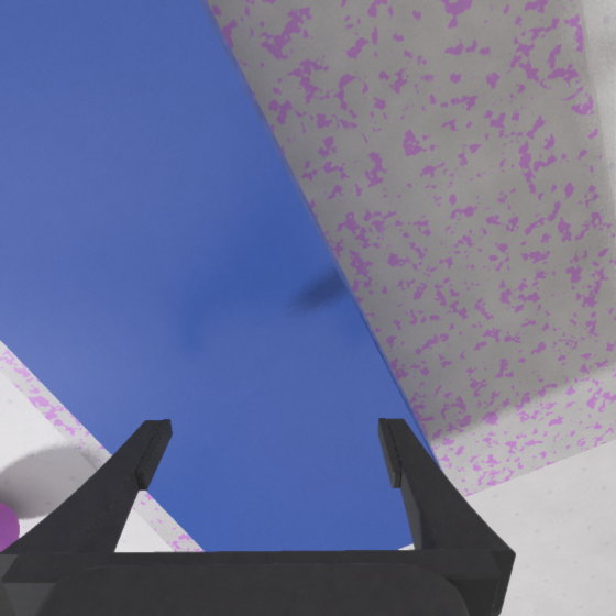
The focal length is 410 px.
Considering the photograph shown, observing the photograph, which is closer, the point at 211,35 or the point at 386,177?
the point at 211,35

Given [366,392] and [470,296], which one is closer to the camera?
[366,392]

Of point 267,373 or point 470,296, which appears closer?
point 267,373

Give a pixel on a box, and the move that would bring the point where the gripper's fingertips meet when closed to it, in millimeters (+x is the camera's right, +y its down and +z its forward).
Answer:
[187,279], offset (-30, -48, 6)

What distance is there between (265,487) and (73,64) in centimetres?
16.8

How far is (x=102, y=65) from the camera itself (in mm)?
114

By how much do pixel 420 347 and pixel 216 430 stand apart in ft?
0.386

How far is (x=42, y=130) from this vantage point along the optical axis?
11.9cm

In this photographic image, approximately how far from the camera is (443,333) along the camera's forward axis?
0.222m

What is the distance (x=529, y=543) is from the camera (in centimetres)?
29.9

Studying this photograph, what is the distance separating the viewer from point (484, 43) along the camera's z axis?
16.8cm

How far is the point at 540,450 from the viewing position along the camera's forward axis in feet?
0.857

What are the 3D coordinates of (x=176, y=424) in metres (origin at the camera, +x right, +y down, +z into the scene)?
(-0.053, 0.046, 0.165)

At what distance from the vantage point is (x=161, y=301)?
14.3cm

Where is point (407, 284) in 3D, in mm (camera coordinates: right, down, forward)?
(51, -12, 209)

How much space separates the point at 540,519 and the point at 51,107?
35.8 centimetres

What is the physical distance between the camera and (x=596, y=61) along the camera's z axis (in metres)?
0.174

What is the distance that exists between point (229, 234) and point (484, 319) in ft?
0.493
